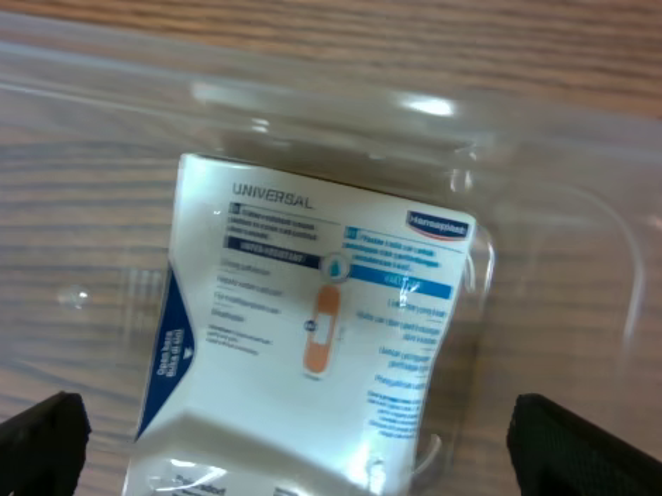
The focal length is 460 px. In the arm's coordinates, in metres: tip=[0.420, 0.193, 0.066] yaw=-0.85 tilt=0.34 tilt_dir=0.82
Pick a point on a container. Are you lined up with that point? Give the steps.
Container: at (24, 119)
Spot straight below the gripper: (299, 329)
Gap right in the image ≈ -0.101 m
Gap up in the image ≈ 0.076 m
Image right, in the arm's axes = (cos(yaw), sin(yaw)) = (cos(-0.85), sin(-0.85)) = (0.660, -0.751)
Image up, in the arm's axes = (-sin(yaw), cos(yaw)) = (0.751, 0.660)
Move = gap right · image right + gap up · image up = -0.101 · (0.660, -0.751) + 0.076 · (0.751, 0.660) = (-0.010, 0.126) m
New position = tip + move = (0.420, 0.193) + (-0.010, 0.126) = (0.410, 0.319) m
Distance to move = √((-0.010)² + 0.126²) = 0.126 m
Lined up (within 0.02 m)? 0.126 ≥ 0.02, so no
